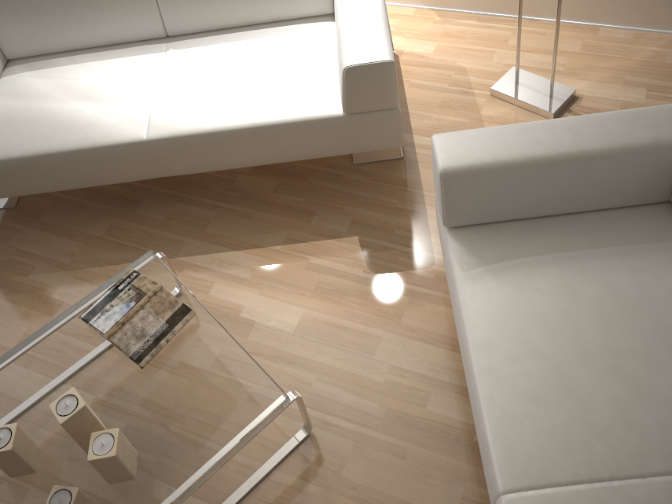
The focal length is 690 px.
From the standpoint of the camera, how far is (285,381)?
2143 mm

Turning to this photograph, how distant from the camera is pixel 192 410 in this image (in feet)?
6.07

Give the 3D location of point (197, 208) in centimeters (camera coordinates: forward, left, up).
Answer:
(263, 53, 16)

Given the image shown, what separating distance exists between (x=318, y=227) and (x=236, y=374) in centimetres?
75

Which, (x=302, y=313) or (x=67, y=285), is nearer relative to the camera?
(x=302, y=313)

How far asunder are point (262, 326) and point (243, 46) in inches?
42.2

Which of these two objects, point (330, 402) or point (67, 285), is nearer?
point (330, 402)

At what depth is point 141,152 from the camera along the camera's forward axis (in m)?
2.37

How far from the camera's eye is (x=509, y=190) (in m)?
1.82

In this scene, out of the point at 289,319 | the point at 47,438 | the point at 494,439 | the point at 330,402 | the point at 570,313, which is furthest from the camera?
the point at 289,319

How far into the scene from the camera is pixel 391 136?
2363 mm

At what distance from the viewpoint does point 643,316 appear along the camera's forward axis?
1660mm

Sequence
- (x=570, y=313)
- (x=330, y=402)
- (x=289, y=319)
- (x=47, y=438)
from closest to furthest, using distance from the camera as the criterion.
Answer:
(x=570, y=313) < (x=47, y=438) < (x=330, y=402) < (x=289, y=319)

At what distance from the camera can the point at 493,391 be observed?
162cm

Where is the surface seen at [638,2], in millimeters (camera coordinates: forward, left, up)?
(2833, -1301, 1060)

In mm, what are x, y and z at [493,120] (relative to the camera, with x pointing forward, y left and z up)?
(2705, -631, 520)

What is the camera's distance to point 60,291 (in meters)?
2.48

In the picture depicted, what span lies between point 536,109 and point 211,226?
4.41 feet

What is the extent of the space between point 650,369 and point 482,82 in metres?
1.60

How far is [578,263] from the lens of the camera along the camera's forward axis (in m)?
1.77

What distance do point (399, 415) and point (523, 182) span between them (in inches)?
29.3

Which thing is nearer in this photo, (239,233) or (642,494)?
(642,494)

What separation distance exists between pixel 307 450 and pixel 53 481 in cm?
65
